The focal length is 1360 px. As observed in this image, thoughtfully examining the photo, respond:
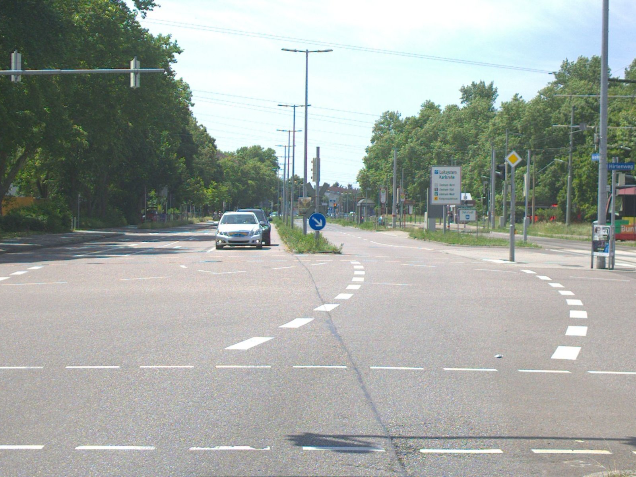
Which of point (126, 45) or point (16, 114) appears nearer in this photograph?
point (16, 114)

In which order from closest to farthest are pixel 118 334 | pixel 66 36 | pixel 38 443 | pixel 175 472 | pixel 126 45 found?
pixel 175 472
pixel 38 443
pixel 118 334
pixel 66 36
pixel 126 45

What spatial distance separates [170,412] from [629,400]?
12.5ft

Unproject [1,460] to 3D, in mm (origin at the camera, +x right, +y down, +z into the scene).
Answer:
(-1905, 1324, 8178)

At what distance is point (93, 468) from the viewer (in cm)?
779

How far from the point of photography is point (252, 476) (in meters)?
7.61

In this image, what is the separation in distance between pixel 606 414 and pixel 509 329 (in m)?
7.36

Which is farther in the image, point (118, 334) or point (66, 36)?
point (66, 36)

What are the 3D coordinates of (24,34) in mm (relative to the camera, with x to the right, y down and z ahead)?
(-10387, -7168, 47986)

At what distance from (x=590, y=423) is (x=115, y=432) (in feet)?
11.2

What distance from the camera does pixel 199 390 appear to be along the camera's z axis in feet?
36.9

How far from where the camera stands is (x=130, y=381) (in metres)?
11.8

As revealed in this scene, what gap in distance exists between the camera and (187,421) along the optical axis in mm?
9691

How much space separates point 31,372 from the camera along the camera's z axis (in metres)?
12.2

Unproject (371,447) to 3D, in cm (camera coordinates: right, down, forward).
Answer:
(34, 132, 865)

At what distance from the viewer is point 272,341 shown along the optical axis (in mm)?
15400

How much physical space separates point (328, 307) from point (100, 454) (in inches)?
492

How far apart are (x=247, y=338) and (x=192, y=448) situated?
287 inches

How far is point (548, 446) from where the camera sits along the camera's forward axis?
8852 mm

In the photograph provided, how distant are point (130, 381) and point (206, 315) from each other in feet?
23.6

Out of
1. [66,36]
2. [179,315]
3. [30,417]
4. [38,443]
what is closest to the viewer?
[38,443]

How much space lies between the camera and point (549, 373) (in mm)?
12861

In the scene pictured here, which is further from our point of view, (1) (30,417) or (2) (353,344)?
(2) (353,344)
